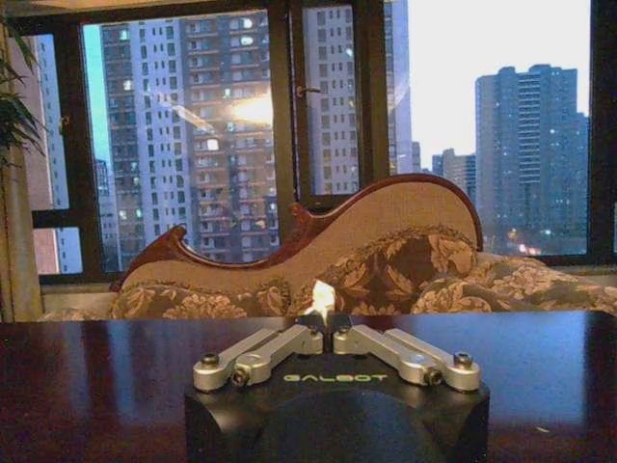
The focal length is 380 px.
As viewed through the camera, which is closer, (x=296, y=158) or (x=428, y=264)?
(x=428, y=264)

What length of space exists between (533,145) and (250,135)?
5.780 feet

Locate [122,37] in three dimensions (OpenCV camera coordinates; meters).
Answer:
(-1.162, -1.254, 2.391)

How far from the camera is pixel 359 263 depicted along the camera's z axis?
4.528ft

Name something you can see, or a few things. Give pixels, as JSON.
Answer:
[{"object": "white paper wad", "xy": [322, 298]}]

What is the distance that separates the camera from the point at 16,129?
73.62 inches

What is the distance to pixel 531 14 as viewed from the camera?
7.333ft

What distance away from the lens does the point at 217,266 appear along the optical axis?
1.670 m

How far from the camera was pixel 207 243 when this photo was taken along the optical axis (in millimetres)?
2504

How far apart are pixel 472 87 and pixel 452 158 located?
44.4 centimetres

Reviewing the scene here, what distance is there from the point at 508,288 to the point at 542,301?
16.0cm

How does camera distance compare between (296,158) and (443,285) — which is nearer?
(443,285)

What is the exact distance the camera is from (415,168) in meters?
2.339

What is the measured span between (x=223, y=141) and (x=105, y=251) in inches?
43.22

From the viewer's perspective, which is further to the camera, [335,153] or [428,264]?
[335,153]

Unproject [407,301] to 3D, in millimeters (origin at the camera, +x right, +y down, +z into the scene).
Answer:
(357, 237, 1310)

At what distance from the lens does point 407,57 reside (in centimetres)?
228.7

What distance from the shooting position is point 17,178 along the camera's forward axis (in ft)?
7.260
